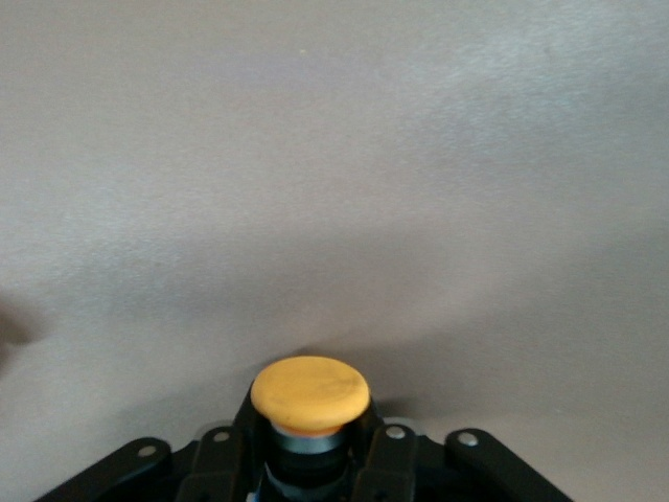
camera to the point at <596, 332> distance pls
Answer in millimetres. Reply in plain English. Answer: The estimated depth of the point at <596, 332> from the camera is 144 mm.
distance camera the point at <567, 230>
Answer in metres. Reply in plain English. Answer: The point at <567, 230> sits 0.140 m from the camera.
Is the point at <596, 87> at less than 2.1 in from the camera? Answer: No
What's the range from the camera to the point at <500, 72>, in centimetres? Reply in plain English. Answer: The point at <500, 72> sits 13.4 cm from the camera.
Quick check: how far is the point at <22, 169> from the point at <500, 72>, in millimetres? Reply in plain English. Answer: Going straight from the point at <22, 169> to the point at <500, 72> covers 176 mm.
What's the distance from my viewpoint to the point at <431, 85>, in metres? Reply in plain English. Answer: The z-distance from the camera to the point at <431, 85> is 0.136 m.
